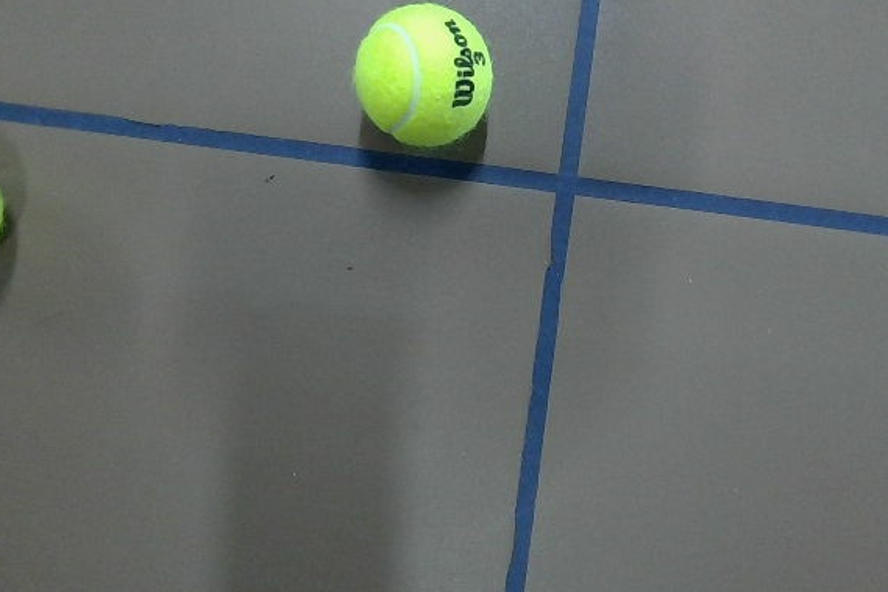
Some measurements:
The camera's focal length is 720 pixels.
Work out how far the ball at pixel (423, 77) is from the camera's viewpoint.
about 32.7cm
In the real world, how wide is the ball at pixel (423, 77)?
about 6.6cm
